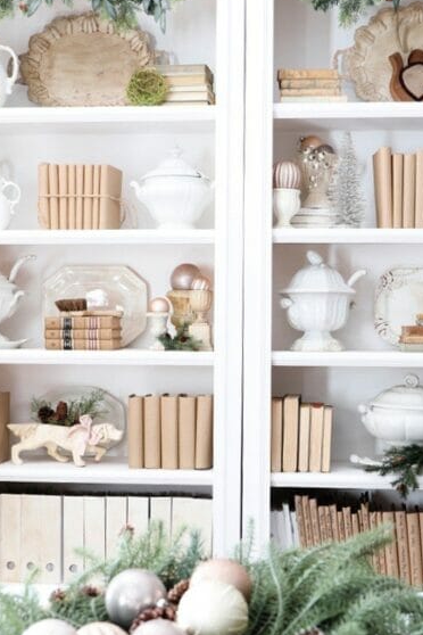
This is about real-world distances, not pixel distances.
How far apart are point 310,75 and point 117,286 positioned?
966mm

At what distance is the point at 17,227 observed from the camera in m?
3.45

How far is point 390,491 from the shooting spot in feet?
10.9

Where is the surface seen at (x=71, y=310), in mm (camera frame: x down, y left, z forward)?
(-23, 462, 3211)

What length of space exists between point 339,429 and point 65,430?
940mm

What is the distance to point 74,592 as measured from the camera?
115 cm

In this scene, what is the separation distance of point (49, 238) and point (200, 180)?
0.52 m

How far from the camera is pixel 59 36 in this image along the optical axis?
11.0 feet

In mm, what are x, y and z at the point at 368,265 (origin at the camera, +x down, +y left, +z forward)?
(-177, -541, 3328)

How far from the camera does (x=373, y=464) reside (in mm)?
3069

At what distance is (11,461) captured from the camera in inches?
127

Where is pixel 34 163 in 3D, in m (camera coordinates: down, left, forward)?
(-0.54, 0.62, 3.46)

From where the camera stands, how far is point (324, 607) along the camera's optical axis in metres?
1.06

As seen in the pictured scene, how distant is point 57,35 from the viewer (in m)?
3.35

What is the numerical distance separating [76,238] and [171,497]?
2.91 ft

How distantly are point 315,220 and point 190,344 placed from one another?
0.57 metres

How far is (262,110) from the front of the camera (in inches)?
120

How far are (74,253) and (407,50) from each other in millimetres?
1317
